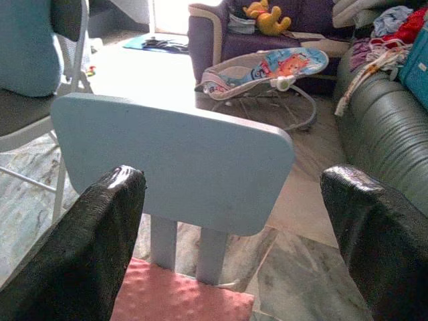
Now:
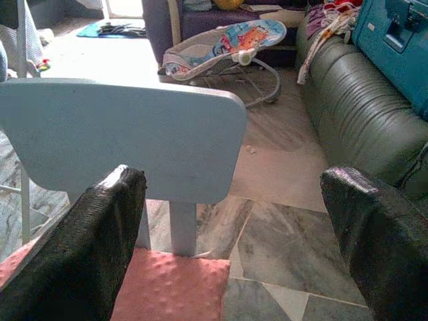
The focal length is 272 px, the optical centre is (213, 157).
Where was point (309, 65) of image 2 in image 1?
[350, 98]
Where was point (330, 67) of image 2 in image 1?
[372, 103]
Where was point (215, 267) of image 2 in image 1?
[239, 301]
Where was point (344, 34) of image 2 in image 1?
[390, 71]
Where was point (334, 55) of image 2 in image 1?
[378, 91]
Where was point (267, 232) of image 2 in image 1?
[290, 265]
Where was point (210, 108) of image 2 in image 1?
[258, 143]
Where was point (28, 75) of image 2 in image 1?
[79, 84]
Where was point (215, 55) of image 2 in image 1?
[252, 78]
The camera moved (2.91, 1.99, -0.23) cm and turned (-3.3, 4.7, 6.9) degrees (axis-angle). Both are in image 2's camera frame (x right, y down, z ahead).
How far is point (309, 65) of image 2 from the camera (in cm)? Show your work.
Same point in image 1: (350, 98)
Lens distortion: small
Without the rotation = (350, 98) rotated by (3.3, -4.7, -6.9) degrees = (316, 69)
Parallax in x = 316 - 309 = 7 px, too small to triangulate
Depth by eye ≈ 120.3 cm
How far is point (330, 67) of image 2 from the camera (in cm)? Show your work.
Same point in image 1: (372, 103)
Lens distortion: small
Without the rotation = (372, 103) rotated by (3.3, -4.7, -6.9) degrees = (337, 72)
Parallax in x = 337 - 330 = 7 px, too small to triangulate
Depth by eye ≈ 103.2 cm
